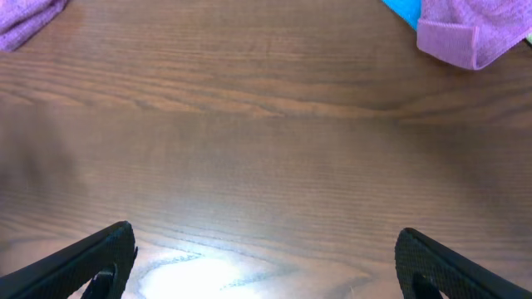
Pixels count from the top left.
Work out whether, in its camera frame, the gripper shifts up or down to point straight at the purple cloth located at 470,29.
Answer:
up
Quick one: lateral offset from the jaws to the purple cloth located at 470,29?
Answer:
right 22.8 centimetres
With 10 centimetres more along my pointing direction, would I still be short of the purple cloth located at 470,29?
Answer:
yes
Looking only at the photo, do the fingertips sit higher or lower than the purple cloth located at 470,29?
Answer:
lower
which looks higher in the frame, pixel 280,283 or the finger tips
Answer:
the finger tips
